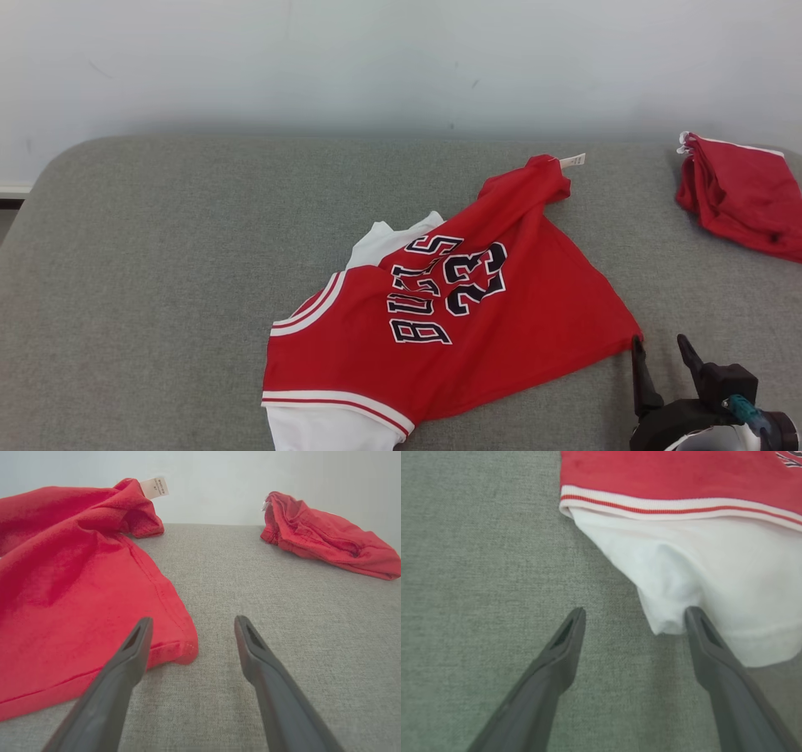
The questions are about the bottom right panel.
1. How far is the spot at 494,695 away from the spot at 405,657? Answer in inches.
approx. 1.6 in
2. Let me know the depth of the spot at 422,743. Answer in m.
approx. 0.098 m
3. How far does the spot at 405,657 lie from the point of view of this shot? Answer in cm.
approx. 10.9 cm
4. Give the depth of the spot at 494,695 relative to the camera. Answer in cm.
approx. 10.6 cm
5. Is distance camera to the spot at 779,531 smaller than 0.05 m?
no
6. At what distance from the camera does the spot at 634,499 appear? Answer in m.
approx. 0.140 m
